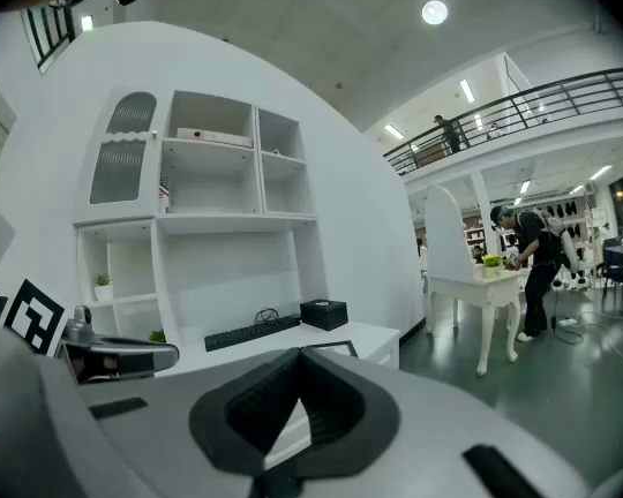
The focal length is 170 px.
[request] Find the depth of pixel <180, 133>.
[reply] Around 526 millimetres.
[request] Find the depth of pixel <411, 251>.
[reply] Around 2103 millimetres.
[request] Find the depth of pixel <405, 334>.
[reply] Around 1789 millimetres.
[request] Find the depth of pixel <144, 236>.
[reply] Around 548 millimetres.
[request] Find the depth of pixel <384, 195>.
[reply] Around 1886 millimetres.
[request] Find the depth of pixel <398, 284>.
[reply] Around 1782 millimetres.
